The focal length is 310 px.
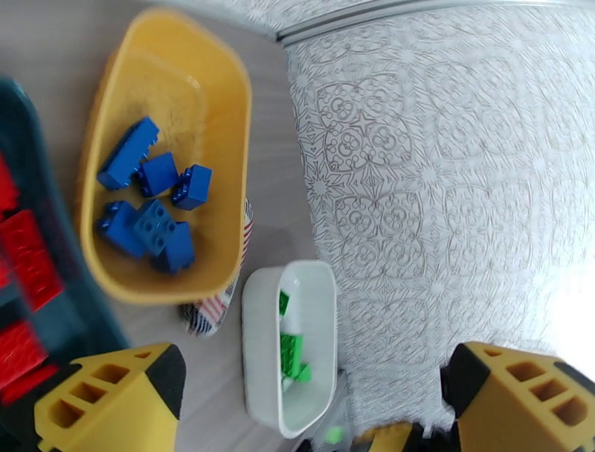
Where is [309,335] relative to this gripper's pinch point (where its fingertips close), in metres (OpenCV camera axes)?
(0.003, 0.133, 0.381)

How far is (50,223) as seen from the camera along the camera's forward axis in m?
0.142

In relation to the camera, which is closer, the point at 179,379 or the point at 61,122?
the point at 179,379

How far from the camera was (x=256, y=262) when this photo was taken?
1.381 ft

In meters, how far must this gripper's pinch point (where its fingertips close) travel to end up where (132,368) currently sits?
0.056

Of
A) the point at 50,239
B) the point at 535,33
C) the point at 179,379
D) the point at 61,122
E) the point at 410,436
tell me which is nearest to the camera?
the point at 179,379

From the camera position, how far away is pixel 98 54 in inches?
8.25

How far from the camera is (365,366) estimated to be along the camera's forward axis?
642 millimetres

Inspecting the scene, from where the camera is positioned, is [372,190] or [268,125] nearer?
[268,125]

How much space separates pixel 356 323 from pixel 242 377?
0.318 m

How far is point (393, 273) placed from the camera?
1.866 ft

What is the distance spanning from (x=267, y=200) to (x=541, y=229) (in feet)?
1.569

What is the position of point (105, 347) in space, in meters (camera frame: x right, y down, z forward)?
(-0.142, 0.089, 0.169)

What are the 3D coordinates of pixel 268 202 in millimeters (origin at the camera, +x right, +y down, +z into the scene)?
(-56, -26, 455)

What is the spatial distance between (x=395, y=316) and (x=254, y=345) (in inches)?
13.50

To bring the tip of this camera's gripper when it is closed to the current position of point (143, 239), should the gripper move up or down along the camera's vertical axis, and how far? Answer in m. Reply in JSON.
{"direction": "up", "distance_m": 0.033}

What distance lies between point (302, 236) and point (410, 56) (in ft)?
1.209

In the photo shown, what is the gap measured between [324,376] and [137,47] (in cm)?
50.6

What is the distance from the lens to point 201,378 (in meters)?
0.307

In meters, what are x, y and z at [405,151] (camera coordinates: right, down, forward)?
(0.170, -0.119, 0.509)

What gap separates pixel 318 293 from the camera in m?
0.471

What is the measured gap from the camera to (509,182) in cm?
44.5

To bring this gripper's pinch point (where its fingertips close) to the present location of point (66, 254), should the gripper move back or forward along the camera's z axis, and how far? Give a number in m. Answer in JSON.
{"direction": "forward", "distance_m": 0.057}

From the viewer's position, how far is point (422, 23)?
1.423 feet

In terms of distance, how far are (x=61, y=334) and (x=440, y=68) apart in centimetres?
61.2

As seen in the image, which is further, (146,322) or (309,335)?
(309,335)

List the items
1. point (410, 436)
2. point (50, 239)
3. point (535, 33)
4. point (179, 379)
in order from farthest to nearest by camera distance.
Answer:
point (535, 33) → point (410, 436) → point (50, 239) → point (179, 379)
